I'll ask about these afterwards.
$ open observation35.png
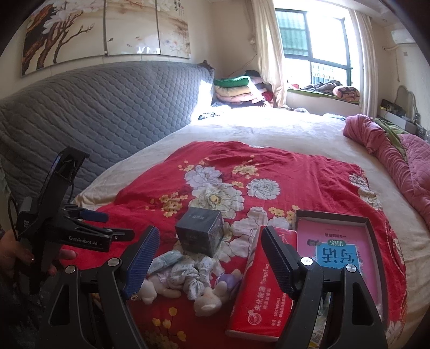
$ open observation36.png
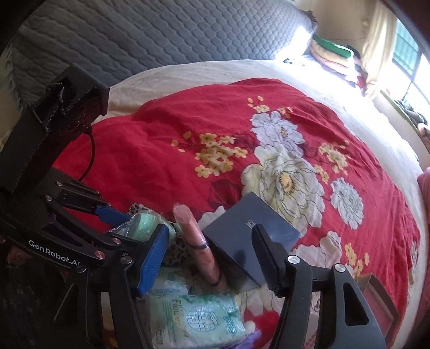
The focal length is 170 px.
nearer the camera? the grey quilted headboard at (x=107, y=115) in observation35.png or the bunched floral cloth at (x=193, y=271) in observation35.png the bunched floral cloth
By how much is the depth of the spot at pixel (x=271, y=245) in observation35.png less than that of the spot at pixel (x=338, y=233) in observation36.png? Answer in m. 0.106 m
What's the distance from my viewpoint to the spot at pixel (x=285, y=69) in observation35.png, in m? 1.998 m
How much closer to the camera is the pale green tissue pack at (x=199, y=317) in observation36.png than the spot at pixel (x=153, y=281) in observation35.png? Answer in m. 0.143 m
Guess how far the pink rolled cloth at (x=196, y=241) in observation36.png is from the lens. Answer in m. 0.115 m
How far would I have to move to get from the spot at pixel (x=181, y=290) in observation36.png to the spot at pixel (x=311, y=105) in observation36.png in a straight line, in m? 0.547 m
